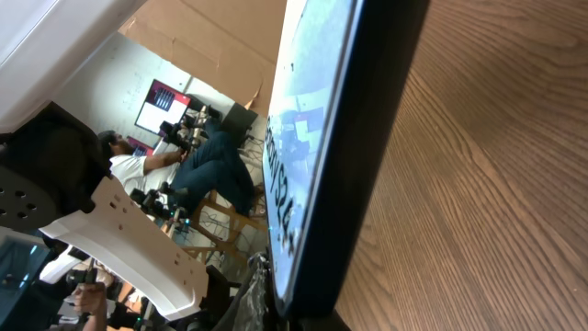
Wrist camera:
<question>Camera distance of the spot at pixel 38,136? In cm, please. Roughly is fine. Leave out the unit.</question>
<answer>25</answer>
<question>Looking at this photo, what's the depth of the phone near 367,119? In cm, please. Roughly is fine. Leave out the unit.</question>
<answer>6</answer>
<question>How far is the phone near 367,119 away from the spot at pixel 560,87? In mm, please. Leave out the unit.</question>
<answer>321</answer>
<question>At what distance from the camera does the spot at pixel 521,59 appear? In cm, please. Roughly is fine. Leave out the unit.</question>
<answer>31</answer>
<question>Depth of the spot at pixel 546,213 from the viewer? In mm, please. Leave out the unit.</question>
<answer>237</answer>
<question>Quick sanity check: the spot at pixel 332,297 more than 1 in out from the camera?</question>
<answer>Yes.</answer>
